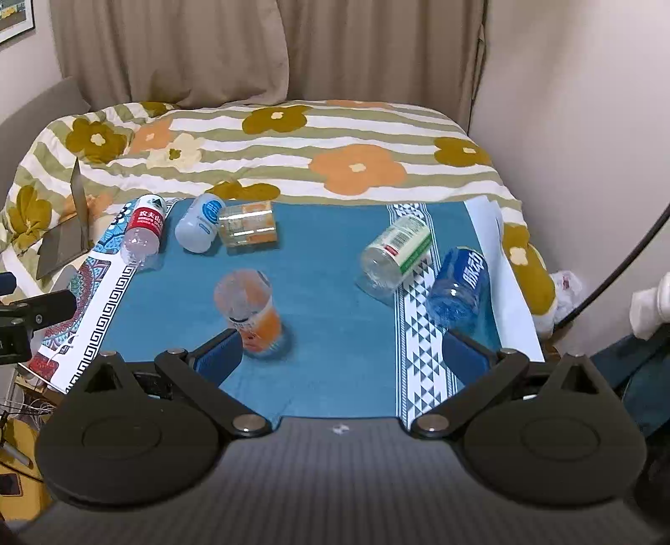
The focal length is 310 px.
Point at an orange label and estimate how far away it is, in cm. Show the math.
Pixel: (248, 227)
Endpoints: (245, 203), (249, 247)
Size in pixels = √((249 − 245)² + (247 − 203)²) = 44 px
Real size ≈ 6.0 cm
Depth = focal length × real size / size in pixels = 310 × 6.0 / 44 = 42.3 cm
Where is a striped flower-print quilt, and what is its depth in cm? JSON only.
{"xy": [293, 143], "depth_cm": 98.1}
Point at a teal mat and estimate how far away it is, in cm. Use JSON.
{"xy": [327, 336], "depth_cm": 34.7}
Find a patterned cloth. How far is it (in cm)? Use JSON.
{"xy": [90, 302], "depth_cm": 35.5}
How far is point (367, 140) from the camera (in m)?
0.997
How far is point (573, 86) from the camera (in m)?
0.596
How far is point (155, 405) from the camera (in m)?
0.055
